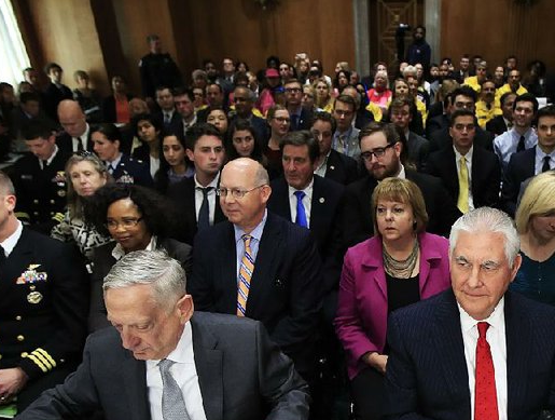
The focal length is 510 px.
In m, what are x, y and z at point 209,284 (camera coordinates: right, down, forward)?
(-0.38, 0.42, 2.86)

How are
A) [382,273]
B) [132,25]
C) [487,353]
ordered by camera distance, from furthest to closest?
[132,25], [382,273], [487,353]

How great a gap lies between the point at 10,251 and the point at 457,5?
12.1m

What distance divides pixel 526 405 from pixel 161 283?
1.29 metres

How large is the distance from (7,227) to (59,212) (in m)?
2.16

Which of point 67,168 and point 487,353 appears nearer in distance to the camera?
point 487,353

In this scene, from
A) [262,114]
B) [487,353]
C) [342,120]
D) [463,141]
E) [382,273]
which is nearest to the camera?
[487,353]

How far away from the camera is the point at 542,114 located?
432cm

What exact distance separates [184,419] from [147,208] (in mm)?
1447

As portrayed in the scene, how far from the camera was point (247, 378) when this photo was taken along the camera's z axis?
5.84ft

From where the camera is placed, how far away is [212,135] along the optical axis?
4.05 metres

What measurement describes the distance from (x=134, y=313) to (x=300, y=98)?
5.38 metres

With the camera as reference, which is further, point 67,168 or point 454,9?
point 454,9

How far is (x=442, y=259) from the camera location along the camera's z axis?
2559 millimetres

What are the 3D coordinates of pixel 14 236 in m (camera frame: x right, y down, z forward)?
(-1.40, 0.15, 2.76)

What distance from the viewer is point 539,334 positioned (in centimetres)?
168

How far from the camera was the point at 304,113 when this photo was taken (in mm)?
6652

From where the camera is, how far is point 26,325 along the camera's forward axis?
8.90ft

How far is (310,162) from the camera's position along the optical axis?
12.4ft

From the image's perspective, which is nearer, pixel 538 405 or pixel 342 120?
pixel 538 405

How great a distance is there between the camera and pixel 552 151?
14.4 feet

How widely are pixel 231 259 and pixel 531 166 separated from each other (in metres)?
2.91

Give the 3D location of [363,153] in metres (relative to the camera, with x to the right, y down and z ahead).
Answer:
(0.64, -0.41, 3.79)
